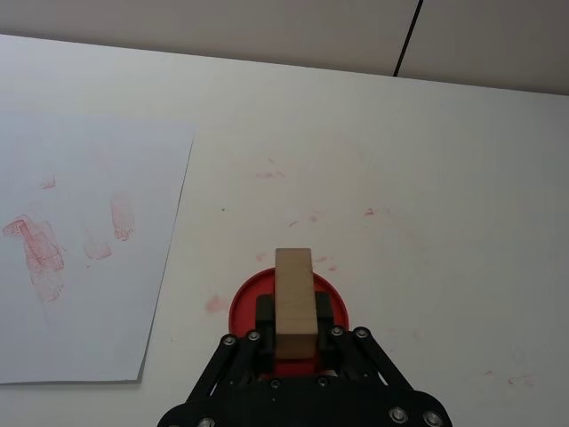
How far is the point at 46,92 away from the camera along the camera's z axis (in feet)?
0.975

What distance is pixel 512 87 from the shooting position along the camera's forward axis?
1.477ft

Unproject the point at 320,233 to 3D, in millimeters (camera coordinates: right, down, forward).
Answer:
(25, 15, 255)

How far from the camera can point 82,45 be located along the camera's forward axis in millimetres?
350

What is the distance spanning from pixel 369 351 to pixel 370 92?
296 millimetres

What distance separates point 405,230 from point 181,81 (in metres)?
0.246

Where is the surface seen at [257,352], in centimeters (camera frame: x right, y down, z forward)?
(-1.2, 5.6, 14.1)

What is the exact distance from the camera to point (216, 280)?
22.5 centimetres

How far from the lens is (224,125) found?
30.2 centimetres

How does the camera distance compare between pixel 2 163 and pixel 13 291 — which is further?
pixel 2 163

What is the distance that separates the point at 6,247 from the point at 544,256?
0.386 m

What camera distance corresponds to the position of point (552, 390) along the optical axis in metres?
0.222

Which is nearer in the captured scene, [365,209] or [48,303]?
[48,303]

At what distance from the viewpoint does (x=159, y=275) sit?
0.221m

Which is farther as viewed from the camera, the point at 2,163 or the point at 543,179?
the point at 543,179

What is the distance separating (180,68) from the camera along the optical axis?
0.346 m

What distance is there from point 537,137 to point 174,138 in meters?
0.364

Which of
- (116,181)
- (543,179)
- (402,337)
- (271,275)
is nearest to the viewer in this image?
(271,275)

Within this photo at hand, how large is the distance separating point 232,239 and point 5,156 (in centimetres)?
17.7

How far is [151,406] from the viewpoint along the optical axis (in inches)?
7.27

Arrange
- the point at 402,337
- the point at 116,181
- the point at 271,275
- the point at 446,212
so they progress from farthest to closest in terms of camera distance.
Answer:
the point at 446,212 > the point at 116,181 > the point at 402,337 > the point at 271,275

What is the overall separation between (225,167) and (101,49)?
204mm

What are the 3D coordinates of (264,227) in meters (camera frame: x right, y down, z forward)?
(-0.016, 0.010, 0.250)
